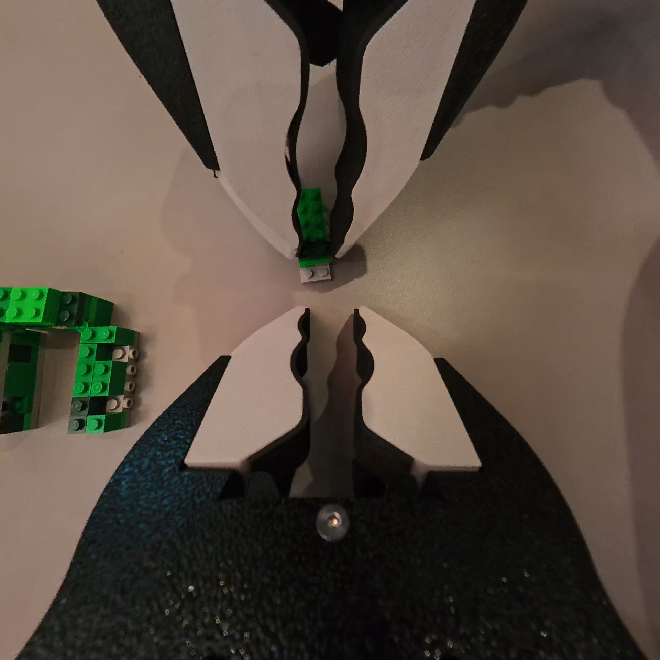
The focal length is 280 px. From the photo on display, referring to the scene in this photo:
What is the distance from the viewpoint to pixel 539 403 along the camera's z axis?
0.459 ft

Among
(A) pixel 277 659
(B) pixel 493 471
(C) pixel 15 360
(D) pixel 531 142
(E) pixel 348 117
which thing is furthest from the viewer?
(D) pixel 531 142

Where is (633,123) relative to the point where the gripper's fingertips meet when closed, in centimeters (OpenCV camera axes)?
(18.7, -11.8, 2.7)

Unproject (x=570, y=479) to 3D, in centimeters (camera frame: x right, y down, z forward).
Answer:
(11.6, 7.2, 13.3)

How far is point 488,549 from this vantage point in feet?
0.152

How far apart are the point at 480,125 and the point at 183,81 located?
0.178m

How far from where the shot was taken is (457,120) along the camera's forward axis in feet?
0.562

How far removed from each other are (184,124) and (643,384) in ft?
0.741

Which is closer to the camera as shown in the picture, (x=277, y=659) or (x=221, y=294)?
(x=277, y=659)

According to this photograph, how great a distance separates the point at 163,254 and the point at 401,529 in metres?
0.168

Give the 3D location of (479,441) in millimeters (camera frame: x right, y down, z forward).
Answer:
(37, 27, 68)

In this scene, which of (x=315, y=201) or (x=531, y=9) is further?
(x=531, y=9)

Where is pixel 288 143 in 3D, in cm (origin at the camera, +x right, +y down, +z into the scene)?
(-1.3, -5.8, 8.7)

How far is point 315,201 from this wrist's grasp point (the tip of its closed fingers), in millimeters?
60

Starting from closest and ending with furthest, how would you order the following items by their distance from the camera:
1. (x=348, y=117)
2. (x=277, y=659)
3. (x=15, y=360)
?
1. (x=277, y=659)
2. (x=348, y=117)
3. (x=15, y=360)

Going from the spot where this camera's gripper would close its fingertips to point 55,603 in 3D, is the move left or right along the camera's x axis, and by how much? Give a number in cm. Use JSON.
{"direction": "left", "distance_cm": 4.4}

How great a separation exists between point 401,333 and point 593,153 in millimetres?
180

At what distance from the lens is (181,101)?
0.069 metres

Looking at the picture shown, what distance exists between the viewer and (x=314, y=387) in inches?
5.56

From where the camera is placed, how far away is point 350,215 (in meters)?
0.108

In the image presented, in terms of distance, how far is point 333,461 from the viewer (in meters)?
0.135

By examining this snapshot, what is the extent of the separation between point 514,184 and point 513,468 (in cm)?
16.9

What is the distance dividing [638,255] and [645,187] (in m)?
0.044

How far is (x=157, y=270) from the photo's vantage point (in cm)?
15.3

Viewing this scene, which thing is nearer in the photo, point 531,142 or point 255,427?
point 255,427

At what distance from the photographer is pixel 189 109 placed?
0.231 feet

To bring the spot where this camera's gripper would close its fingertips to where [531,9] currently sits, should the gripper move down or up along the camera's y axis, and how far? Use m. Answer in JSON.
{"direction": "up", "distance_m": 0.208}
